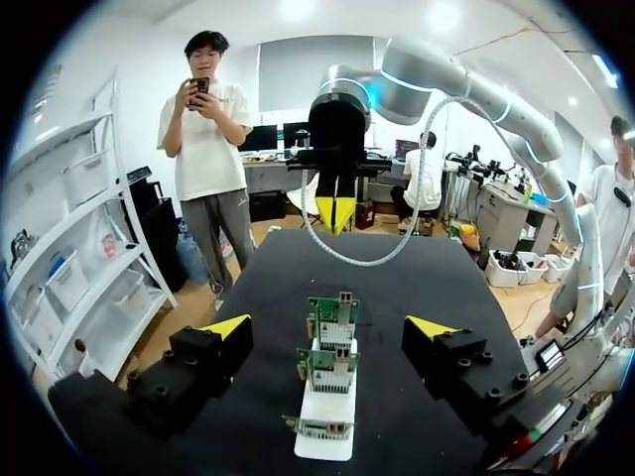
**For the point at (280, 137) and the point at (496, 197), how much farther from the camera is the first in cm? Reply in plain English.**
The range offset of the point at (280, 137) beyond the point at (496, 197) is 122 cm.

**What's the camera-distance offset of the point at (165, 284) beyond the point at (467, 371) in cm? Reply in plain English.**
Compared with the point at (467, 371), the point at (165, 284) is farther from the lens by 113 cm.

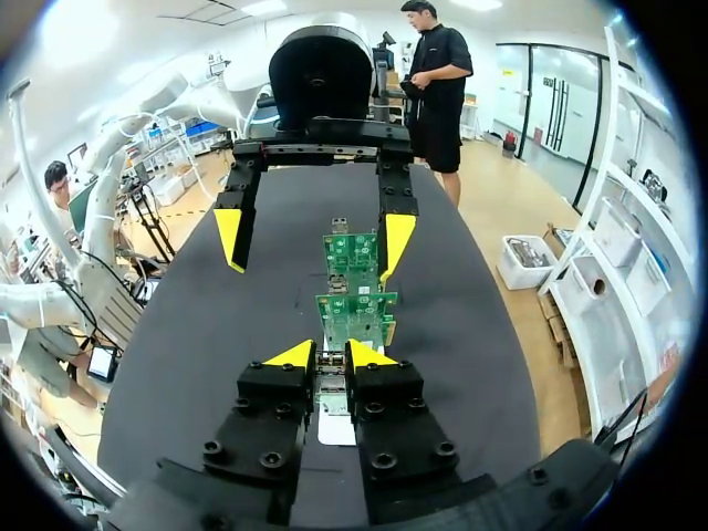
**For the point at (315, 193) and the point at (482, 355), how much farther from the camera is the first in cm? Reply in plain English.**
The range offset of the point at (315, 193) beyond the point at (482, 355) is 34 cm.

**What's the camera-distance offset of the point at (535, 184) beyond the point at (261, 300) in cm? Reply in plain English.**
Compared with the point at (261, 300), the point at (535, 184) is farther from the lens by 186 cm.

